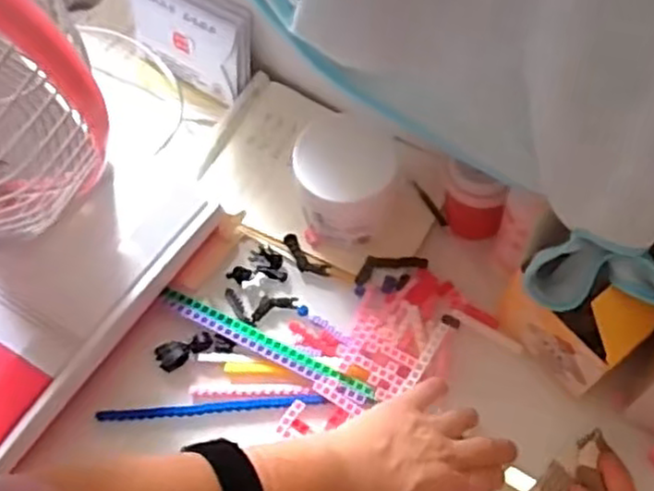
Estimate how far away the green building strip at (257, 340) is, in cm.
53.0
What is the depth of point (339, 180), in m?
0.51
